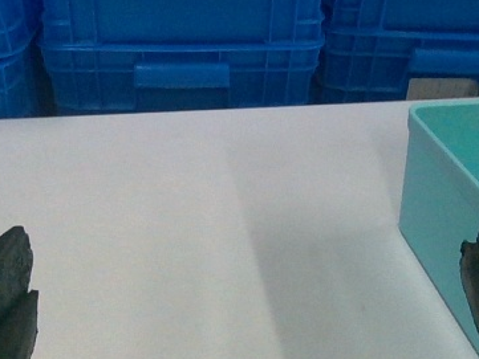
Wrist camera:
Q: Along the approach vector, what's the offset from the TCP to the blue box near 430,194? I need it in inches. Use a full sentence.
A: The gripper's remaining advance to be level with the blue box near 430,194 is 7.7 inches.
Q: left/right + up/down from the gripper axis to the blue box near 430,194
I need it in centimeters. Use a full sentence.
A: The sideways and vertical offset from the gripper's axis to the blue box near 430,194 is 13.7 centimeters to the right and 15.0 centimeters down.
